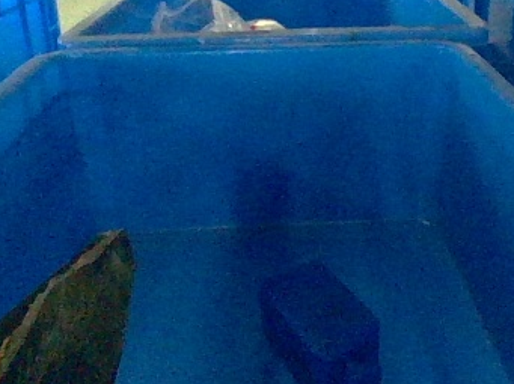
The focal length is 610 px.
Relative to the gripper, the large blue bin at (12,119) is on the left.
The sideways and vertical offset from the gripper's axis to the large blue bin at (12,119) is 200 mm to the left and 123 mm down.
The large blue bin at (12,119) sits 372 mm from the camera.
